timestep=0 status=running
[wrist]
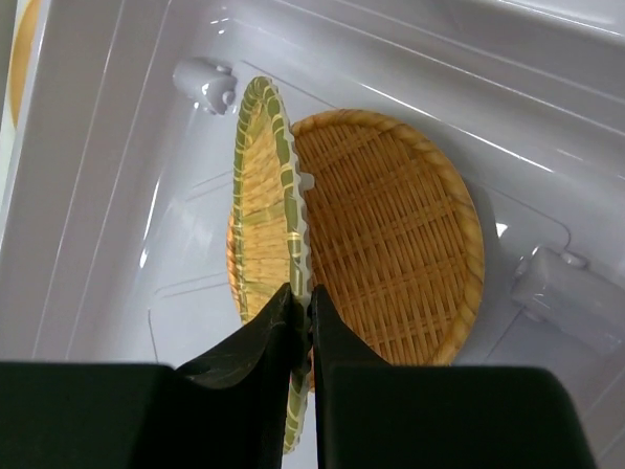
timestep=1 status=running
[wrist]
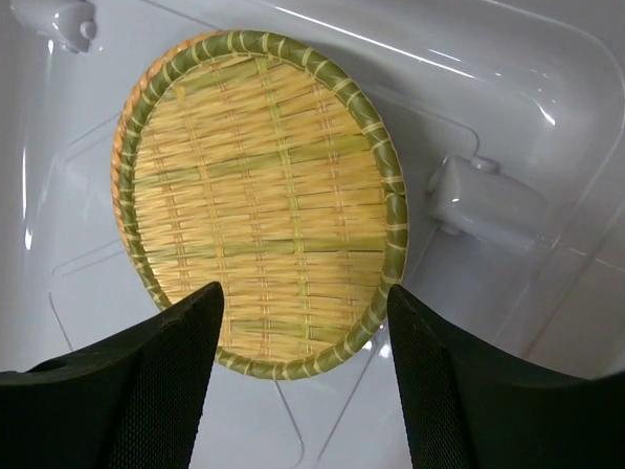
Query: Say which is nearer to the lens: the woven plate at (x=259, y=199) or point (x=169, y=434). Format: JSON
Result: {"answer": "point (x=169, y=434)"}
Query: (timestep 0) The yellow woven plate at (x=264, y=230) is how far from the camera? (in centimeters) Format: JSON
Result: {"answer_cm": 18.7}
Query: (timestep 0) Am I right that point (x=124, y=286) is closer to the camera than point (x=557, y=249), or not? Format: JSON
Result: {"answer": false}
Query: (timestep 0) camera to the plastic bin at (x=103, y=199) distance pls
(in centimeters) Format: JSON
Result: {"answer_cm": 34.9}
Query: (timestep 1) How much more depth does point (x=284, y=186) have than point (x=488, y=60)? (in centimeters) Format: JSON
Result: {"answer_cm": 3.1}
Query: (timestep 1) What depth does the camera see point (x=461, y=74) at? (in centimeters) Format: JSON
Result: {"answer_cm": 18.3}
